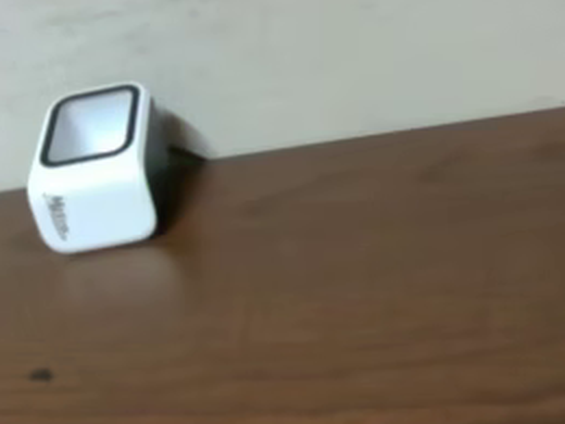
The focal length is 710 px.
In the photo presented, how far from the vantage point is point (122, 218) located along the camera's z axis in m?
0.522

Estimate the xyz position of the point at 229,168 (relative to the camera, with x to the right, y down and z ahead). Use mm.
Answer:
(-44, -37, 618)

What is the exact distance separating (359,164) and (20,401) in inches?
11.90

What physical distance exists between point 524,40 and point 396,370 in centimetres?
33.0

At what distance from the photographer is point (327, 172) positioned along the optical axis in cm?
56.5

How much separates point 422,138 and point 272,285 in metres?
0.215

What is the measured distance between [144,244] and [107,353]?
12.4 centimetres

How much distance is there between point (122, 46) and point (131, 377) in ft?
1.031

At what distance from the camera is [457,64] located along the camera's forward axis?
572mm

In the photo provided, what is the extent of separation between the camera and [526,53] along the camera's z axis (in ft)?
1.834

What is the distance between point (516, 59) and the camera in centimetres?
56.3

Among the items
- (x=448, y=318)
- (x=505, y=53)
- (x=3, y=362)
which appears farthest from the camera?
(x=505, y=53)

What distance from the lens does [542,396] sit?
1.016 feet

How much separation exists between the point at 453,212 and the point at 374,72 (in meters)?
0.168

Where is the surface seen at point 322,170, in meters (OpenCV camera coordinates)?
(0.034, -0.033, 0.571)

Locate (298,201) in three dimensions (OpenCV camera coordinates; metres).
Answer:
(0.014, -0.008, 0.535)

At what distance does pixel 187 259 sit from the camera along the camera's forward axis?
0.497 meters

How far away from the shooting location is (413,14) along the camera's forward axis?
0.558 metres

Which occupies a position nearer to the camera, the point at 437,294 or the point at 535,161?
the point at 437,294

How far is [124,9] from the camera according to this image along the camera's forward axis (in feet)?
1.937

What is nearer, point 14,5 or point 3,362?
point 3,362

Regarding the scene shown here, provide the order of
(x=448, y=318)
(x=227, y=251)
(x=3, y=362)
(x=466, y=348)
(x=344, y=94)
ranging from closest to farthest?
1. (x=466, y=348)
2. (x=448, y=318)
3. (x=3, y=362)
4. (x=227, y=251)
5. (x=344, y=94)

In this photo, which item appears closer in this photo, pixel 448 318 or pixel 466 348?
pixel 466 348
